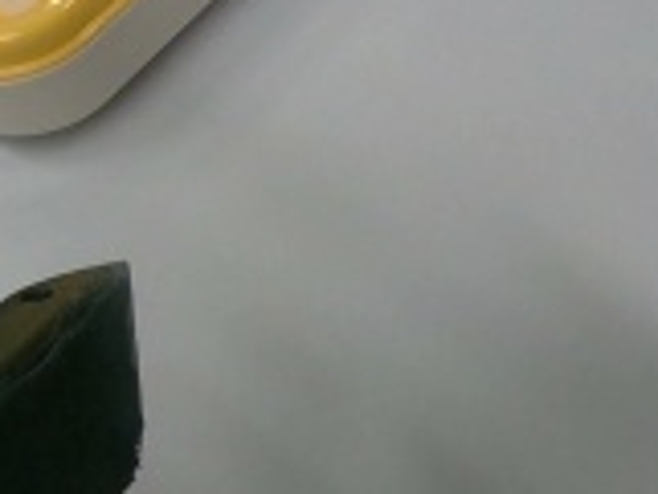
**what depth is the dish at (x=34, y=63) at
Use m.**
0.173 metres from the camera.

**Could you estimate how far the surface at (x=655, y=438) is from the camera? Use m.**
0.168 metres, roughly.

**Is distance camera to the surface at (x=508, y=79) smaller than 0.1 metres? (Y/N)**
N.

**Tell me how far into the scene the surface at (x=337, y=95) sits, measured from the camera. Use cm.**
It's roughly 20.6 centimetres from the lens.

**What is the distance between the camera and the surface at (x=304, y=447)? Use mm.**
Its depth is about 169 millimetres.

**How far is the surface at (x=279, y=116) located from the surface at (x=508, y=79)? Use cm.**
Somewhere around 5.5 centimetres.

